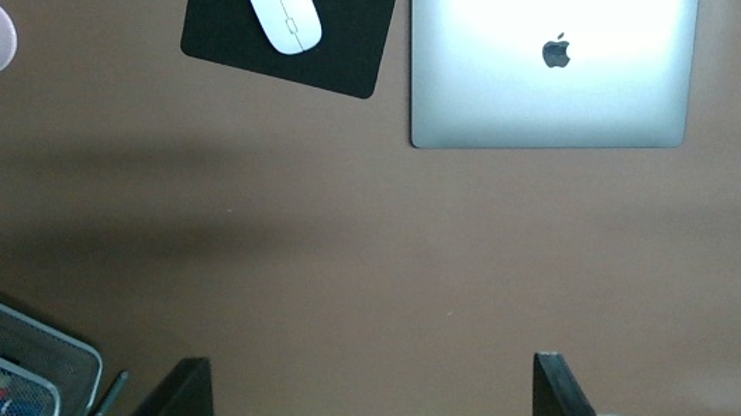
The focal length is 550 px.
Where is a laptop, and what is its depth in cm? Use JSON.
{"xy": [548, 45], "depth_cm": 57.7}
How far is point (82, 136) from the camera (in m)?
0.583
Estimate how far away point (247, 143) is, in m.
0.591
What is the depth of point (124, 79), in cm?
57.2
